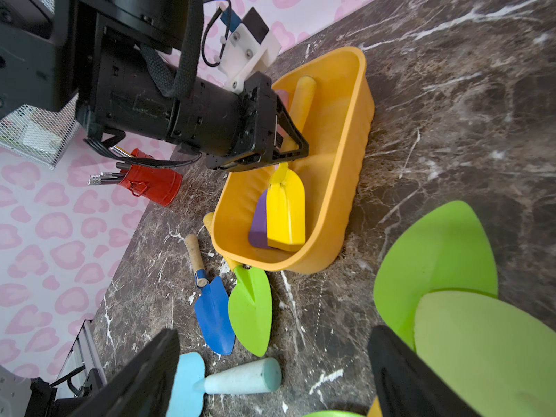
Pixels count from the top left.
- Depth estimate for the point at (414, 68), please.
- 27.6 centimetres or so.
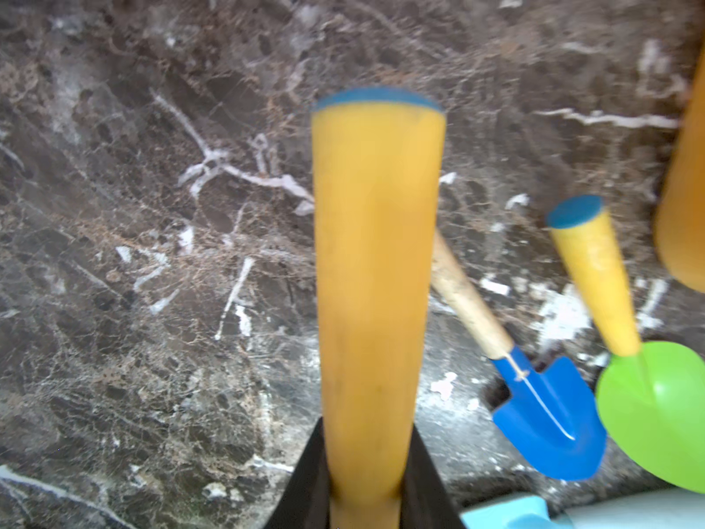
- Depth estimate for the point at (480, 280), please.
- 18.3 centimetres or so.
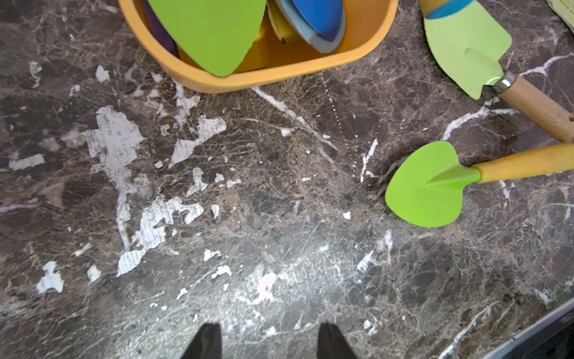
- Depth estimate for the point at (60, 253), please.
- 17.7 centimetres or so.
